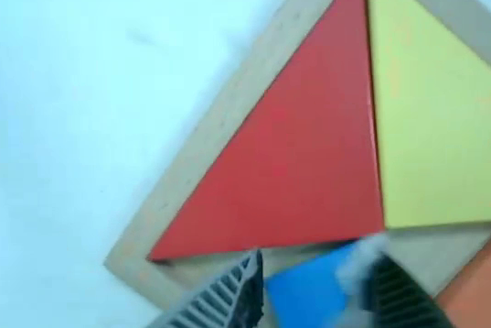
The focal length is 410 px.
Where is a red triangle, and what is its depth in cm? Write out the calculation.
Location: (295, 165)
Edges: (251, 112), (381, 207)
Size in pixels = sqrt((381 - 251)^2 + (207 - 112)^2) = 161 px
Actual size: about 4.4 cm
Distance from the camera = focal length * actual size / size in pixels = 410 * 4.4 / 161 = 11.2 cm
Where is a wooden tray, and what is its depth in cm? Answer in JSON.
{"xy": [227, 124], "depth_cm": 11.4}
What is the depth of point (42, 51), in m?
0.119
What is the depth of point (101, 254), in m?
0.131
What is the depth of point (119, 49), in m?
0.118
